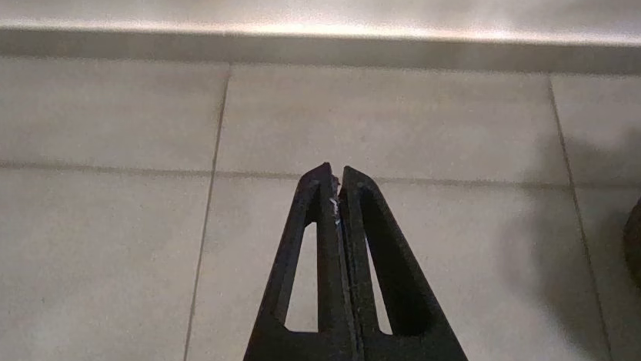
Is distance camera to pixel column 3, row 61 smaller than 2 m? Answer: Yes.
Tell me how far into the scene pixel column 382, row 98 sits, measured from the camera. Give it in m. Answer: About 0.910 m.
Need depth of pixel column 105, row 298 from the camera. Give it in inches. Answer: About 28.6 in.
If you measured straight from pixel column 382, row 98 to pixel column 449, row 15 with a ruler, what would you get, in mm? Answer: About 173 mm.
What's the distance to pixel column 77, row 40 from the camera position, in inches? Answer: About 35.6 in.
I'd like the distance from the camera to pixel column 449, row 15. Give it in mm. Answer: About 855 mm.
